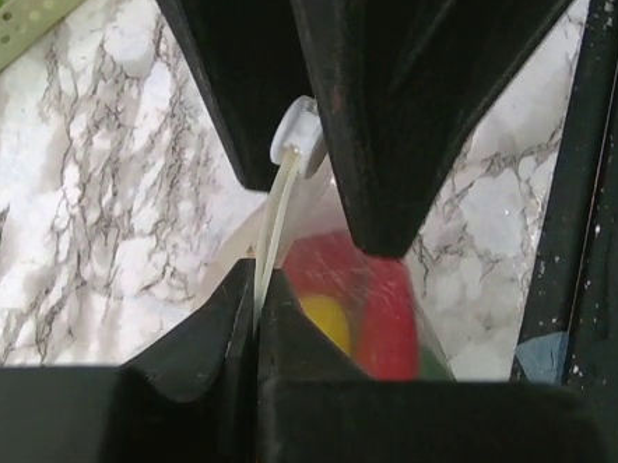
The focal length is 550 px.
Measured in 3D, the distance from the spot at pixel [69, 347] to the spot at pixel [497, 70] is 360 millimetres.
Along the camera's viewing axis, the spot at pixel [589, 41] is 380 millimetres out.
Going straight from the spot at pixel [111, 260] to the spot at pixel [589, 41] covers 369 millimetres.
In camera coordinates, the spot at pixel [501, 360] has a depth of 340 millimetres.
